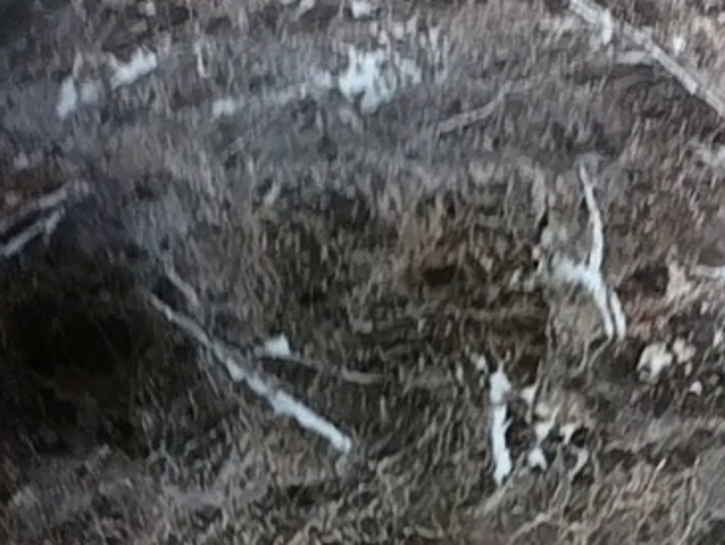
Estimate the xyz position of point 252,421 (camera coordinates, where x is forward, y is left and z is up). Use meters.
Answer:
(0.221, 0.037, -0.049)

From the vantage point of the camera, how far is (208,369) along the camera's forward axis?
0.734ft

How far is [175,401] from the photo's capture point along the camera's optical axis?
0.719 feet

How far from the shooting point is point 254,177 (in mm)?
245

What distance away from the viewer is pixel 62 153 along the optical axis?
0.24m

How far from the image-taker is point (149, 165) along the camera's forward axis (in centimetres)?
24.1

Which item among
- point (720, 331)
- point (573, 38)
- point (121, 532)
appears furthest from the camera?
point (573, 38)

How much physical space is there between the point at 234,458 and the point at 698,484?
0.18m

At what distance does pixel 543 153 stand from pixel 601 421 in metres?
0.11

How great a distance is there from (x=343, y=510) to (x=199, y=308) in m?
0.08

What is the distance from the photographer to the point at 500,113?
268 millimetres

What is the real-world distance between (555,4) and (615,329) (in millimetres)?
153

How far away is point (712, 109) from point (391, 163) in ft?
0.53

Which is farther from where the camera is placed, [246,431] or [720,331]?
[720,331]

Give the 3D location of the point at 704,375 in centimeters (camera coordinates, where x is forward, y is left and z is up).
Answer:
(24.9, -13.8, -4.1)

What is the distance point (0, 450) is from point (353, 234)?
14.7 cm

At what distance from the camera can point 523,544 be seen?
221mm

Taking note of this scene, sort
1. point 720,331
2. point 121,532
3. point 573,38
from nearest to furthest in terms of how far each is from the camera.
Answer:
point 121,532
point 720,331
point 573,38

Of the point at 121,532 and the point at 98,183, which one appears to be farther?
the point at 98,183

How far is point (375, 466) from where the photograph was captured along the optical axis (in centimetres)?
22.2

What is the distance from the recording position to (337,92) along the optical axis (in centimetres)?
26.0

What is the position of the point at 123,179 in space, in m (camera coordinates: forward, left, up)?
(0.238, 0.088, 0.034)

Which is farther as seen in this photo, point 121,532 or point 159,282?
point 159,282
